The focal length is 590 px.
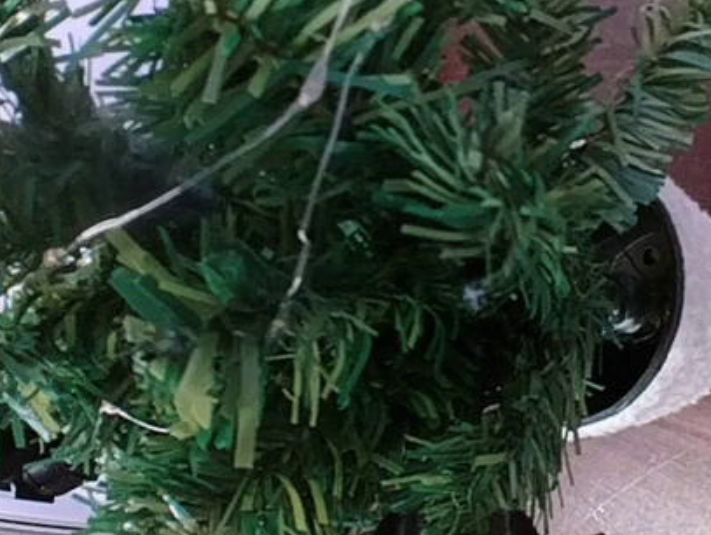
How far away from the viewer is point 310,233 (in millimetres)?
100

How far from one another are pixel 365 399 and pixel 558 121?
0.065 m

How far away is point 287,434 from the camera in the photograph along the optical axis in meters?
0.102

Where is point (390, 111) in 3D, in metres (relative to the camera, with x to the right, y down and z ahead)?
(0.005, -0.025, 0.092)

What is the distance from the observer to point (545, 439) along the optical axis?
0.110m

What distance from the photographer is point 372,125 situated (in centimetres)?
9.5

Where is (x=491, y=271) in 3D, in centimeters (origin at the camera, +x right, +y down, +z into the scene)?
(2.4, 0.1, 10.3)

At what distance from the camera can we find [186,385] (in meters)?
0.091

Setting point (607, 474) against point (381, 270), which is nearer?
point (381, 270)

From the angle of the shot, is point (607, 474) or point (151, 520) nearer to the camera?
point (151, 520)

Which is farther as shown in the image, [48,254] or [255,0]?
[48,254]

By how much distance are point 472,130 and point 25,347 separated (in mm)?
94

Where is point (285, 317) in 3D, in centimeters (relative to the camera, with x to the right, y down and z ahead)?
(-1.1, 0.8, 9.7)

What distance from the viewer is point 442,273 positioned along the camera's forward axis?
106 millimetres

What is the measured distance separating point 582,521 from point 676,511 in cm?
5.3

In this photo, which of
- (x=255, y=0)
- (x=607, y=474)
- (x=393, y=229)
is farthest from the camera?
(x=607, y=474)

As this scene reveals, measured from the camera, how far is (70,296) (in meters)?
0.107

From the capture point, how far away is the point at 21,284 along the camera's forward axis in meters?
0.107

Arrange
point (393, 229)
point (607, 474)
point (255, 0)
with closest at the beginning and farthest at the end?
1. point (255, 0)
2. point (393, 229)
3. point (607, 474)

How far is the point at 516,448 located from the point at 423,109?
0.066m

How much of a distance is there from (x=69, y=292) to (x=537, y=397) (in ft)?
0.306

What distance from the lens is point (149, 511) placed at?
10.6 centimetres

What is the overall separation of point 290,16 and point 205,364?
55mm
